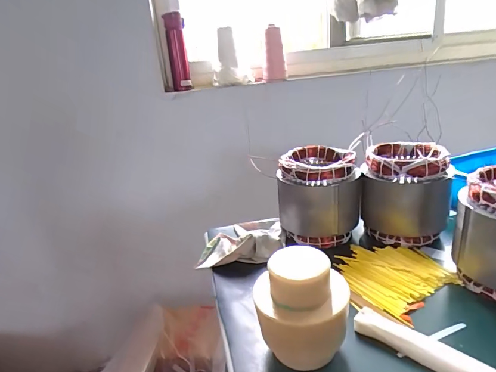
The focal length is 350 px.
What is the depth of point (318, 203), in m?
0.622
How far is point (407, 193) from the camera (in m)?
0.598
